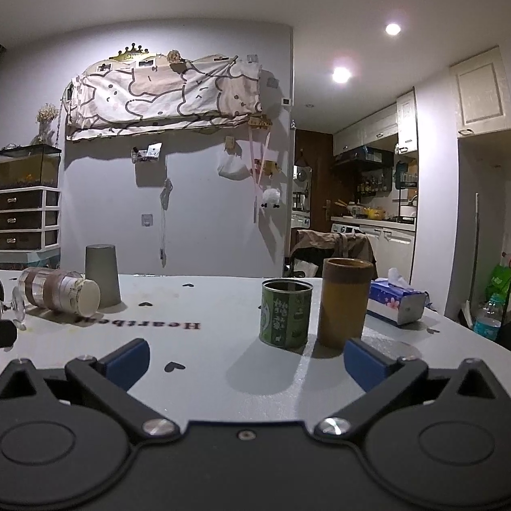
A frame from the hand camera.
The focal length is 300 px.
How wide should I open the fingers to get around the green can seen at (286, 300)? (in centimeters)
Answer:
6.7 centimeters
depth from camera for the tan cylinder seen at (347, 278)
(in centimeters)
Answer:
38.5 centimeters
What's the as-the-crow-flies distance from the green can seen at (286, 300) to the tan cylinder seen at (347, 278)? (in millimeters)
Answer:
86 millimeters
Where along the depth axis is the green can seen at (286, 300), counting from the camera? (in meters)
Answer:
0.395 meters
